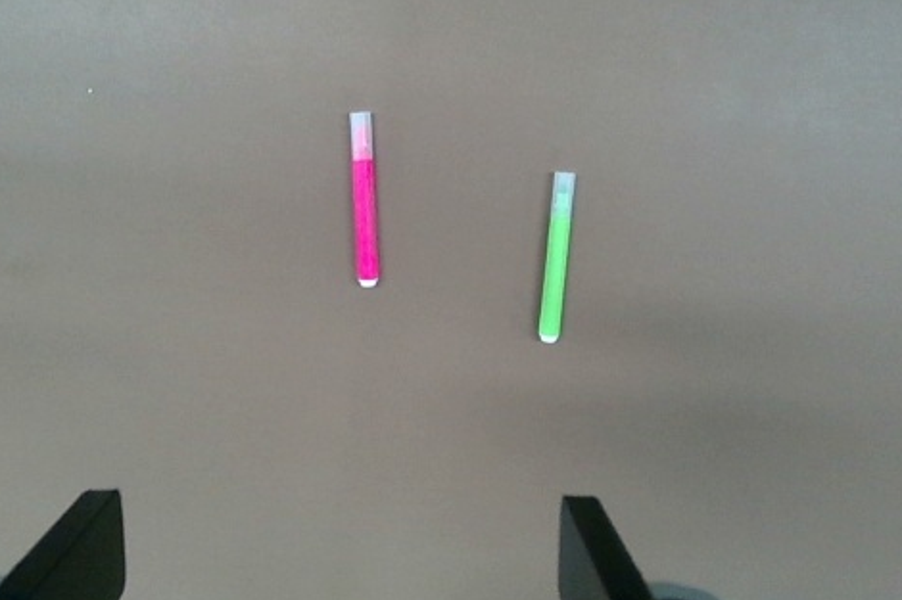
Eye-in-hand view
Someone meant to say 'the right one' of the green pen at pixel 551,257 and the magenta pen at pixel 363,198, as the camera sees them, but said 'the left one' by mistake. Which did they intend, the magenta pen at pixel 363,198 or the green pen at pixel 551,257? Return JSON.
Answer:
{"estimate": "the green pen"}
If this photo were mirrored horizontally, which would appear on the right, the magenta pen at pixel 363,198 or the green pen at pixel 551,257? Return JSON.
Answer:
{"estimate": "the magenta pen"}
